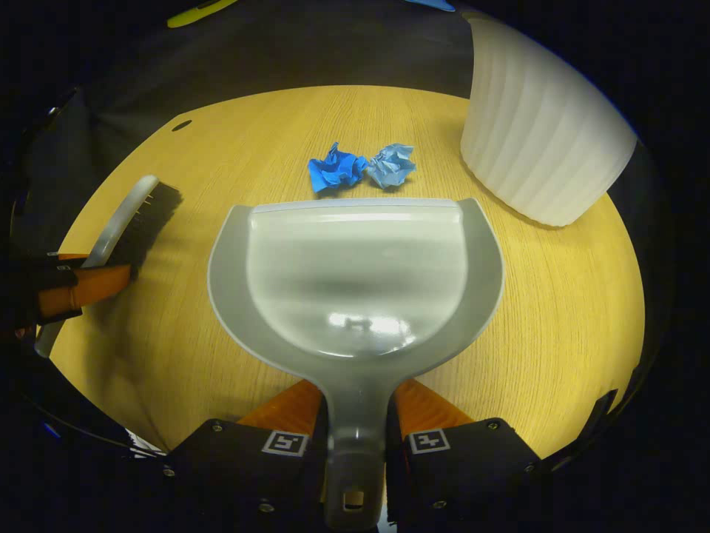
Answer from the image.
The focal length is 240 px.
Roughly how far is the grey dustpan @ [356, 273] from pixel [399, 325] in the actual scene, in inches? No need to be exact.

about 2 in

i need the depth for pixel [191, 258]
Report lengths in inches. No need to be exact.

about 8 in

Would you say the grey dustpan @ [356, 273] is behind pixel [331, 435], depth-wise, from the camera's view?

yes

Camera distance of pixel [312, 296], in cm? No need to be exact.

about 16 cm

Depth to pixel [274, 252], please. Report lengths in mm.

about 171 mm

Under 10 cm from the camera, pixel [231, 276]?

no

